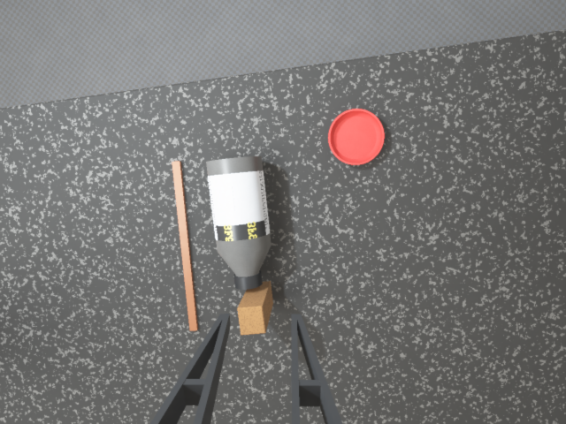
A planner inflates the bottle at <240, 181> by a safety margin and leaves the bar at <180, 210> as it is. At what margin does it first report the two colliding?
4.2 centimeters

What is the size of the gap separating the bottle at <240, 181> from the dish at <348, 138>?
7.4 centimeters

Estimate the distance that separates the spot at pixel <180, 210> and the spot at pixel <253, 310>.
14.8 centimeters

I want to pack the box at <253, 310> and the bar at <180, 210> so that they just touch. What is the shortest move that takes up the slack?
6.7 centimeters

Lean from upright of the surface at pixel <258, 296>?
0°

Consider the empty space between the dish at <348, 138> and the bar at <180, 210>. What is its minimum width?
16.7 centimeters

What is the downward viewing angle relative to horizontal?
82°

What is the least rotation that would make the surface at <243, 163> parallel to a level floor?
29°

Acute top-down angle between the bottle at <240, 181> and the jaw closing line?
84°

